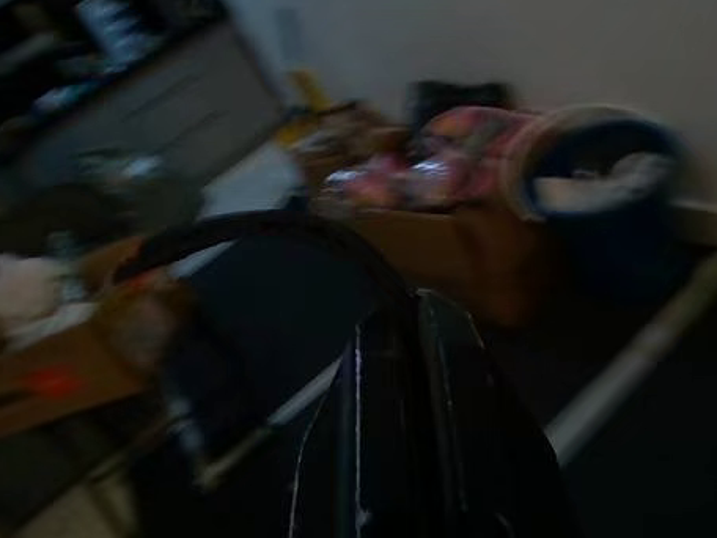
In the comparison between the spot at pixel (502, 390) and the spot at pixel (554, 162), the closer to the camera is the spot at pixel (502, 390).
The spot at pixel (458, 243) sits 107.2 centimeters from the camera.
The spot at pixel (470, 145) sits 112.6 centimeters from the camera.
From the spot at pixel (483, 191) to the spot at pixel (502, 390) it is 101.4 centimeters.
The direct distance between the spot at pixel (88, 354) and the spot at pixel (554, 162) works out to 81.8 centimeters.
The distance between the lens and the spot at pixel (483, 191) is 106.7 centimeters.
